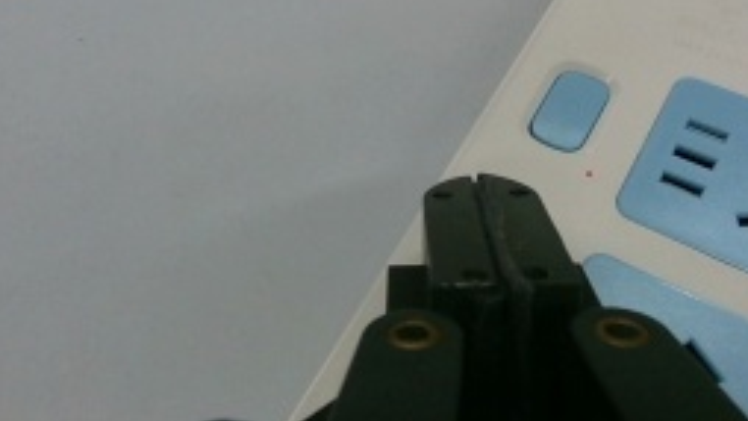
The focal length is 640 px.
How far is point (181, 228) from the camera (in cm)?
15.9
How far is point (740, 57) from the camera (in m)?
0.126
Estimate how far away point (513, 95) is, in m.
0.129
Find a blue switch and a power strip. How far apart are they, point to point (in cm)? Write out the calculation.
Blue switch: pixel (563, 119), depth ≈ 12.5 cm
Power strip: pixel (690, 116), depth ≈ 12.1 cm
Difference across the image ≈ 2.3 cm
Depth difference = 12.5 - 12.1 = 0.4 cm
Total distance = √(difference across the image² + depth difference²) = √(2.3² + 0.4²) = 2.3 cm
